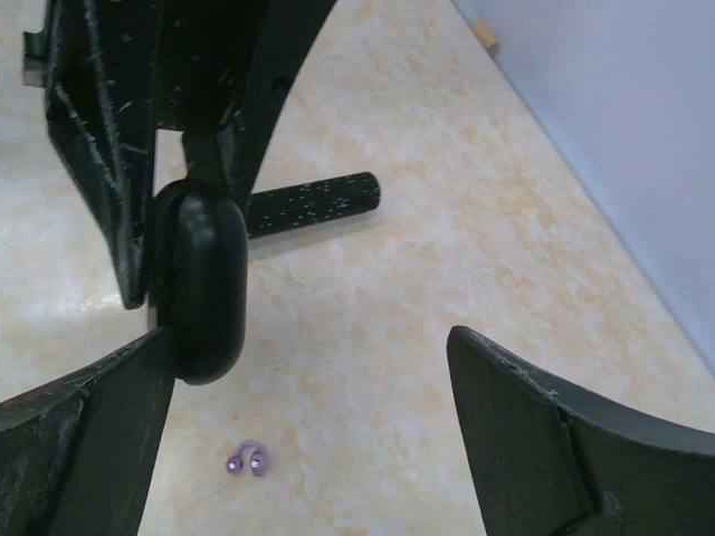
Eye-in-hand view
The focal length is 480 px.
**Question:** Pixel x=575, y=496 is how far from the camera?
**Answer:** about 7.7 centimeters

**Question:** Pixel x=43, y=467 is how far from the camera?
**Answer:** about 7.3 centimeters

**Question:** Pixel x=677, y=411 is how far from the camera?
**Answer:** about 49.7 centimeters

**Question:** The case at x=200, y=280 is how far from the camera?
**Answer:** about 14.2 centimeters

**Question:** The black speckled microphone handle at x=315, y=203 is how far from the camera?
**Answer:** about 44.9 centimeters

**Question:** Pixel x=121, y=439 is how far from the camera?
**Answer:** about 10.1 centimeters

